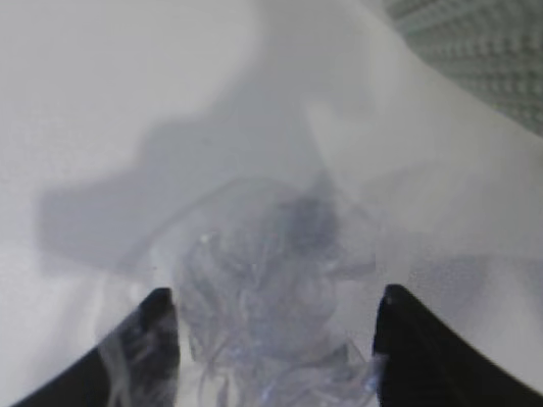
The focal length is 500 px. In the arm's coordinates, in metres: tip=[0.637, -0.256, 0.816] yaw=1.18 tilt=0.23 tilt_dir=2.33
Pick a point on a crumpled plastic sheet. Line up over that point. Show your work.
Crumpled plastic sheet: at (273, 328)
Where the gripper would land: (271, 290)
Offset right in the picture: about 0.000 m
Offset up in the picture: about -0.009 m
Picture right, in the arm's axes = (cos(yaw), sin(yaw)) = (cos(1.18), sin(1.18)) = (0.381, 0.925)
Picture up, in the arm's axes = (-sin(yaw), cos(yaw)) = (-0.925, 0.381)
Move = offset right * picture right + offset up * picture up = 0.000 * (0.381, 0.925) + (-0.009) * (-0.925, 0.381) = (0.008, -0.003) m
Goal = tip + move = (0.637, -0.256) + (0.008, -0.003) = (0.645, -0.259) m
Distance to move = sqrt(0.008^2 + (-0.003)^2) = 0.009 m
Lined up already (within 0.02 m)? 0.009 < 0.02, so yes
